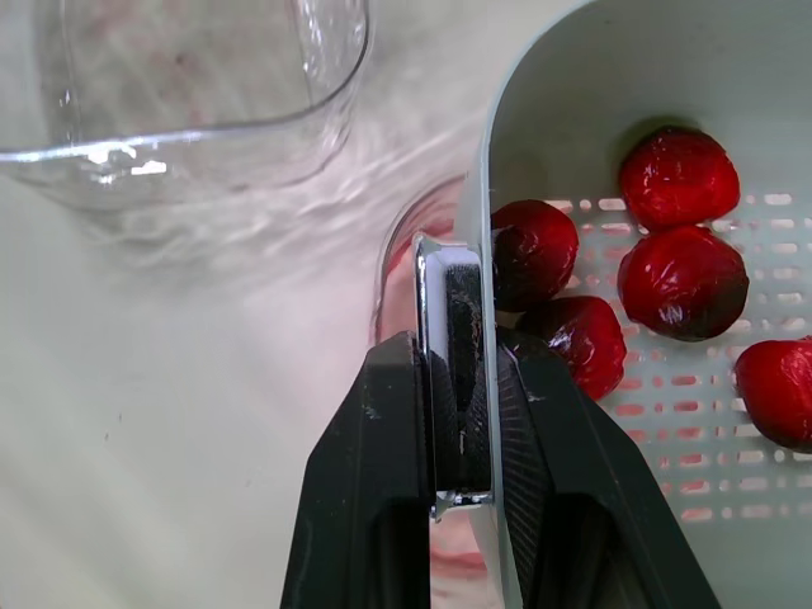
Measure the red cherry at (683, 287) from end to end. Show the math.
Actual size ≈ 3.0 cm
Opposite edges: (668, 231), (699, 340)
Size in the image = √((699 − 668)² + (340 − 231)²) = 113 px
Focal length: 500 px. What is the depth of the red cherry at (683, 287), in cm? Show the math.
Depth = focal length × actual size / size in the image = 500 × 3.0 / 113 = 13.3 cm
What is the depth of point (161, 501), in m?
0.212
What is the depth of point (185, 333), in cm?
22.3
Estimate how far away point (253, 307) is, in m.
0.229
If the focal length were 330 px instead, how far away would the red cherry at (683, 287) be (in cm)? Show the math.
Depth = focal length × actual size / size in the image = 330 × 3.0 / 113 = 8.8 cm
